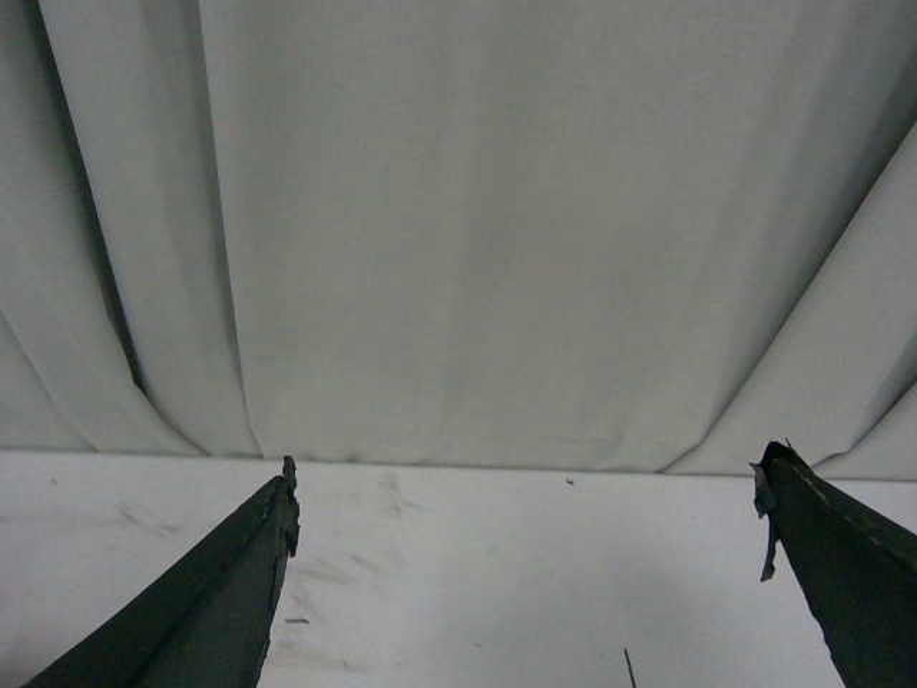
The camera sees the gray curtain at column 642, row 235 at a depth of 312 millimetres.
